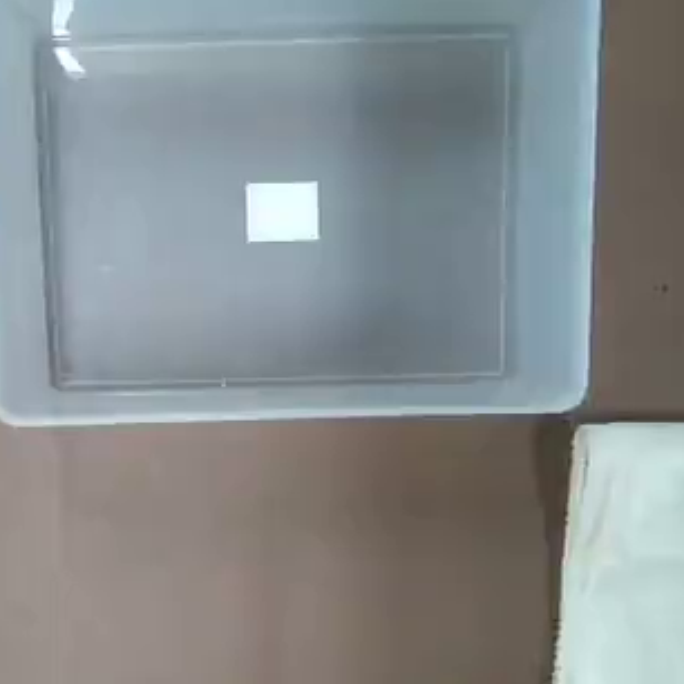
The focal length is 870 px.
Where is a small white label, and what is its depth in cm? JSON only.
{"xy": [282, 211], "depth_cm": 55.3}
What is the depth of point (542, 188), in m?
0.51
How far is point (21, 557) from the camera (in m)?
0.58
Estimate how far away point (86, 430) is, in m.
0.57
